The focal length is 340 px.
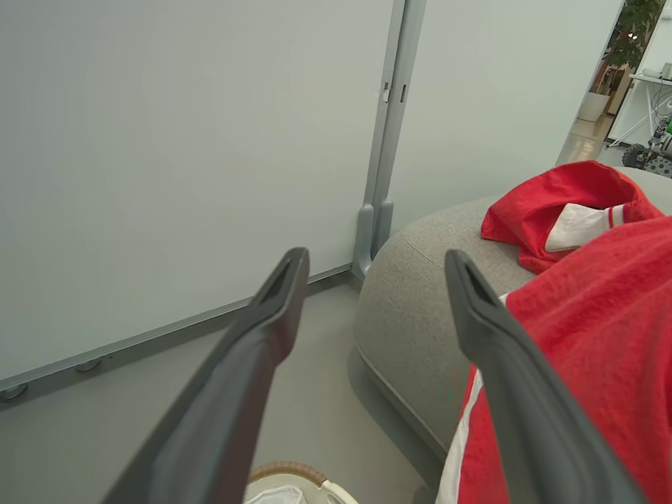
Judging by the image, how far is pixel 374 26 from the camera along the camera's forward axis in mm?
570

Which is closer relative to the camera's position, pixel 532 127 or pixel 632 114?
pixel 532 127

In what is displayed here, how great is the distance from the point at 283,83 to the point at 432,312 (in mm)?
411

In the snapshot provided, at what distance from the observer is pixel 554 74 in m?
0.97

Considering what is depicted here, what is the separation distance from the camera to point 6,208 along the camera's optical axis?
418 millimetres

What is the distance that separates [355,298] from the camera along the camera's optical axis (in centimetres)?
86.2

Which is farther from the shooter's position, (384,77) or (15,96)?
(384,77)

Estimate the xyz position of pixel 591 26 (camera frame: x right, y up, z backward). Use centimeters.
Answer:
(79.9, 70.8, -95.3)

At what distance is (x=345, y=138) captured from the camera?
2.154 ft

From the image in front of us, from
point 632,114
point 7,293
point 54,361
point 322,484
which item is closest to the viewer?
point 322,484

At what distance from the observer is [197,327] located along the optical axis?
741mm

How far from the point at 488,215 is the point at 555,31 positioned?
2.646 feet

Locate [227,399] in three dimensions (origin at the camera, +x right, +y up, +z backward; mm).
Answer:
(-20, -27, -66)

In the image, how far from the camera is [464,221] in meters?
0.50

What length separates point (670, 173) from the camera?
204.3cm

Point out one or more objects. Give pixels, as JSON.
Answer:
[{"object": "held garment", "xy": [652, 337]}]

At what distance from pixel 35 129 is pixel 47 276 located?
0.652 feet

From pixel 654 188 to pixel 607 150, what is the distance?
334.6 cm
